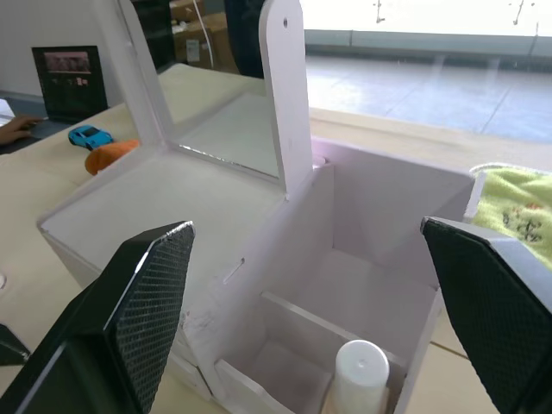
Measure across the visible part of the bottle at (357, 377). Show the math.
True span ≈ 2.5 cm
Edge pixels: (334, 376), (386, 380)
Span in the image = sqrt((386 - 334)^2 + (380 - 376)^2) = 52 px
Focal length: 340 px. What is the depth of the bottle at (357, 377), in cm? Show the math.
Depth = focal length * true span / span in the image = 340 * 2.5 / 52 = 16.3 cm
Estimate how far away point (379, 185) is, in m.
0.27
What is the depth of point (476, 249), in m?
0.07
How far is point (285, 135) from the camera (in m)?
0.22
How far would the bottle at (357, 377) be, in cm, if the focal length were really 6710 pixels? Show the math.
Depth = focal length * true span / span in the image = 6710 * 2.5 / 52 = 322.6 cm
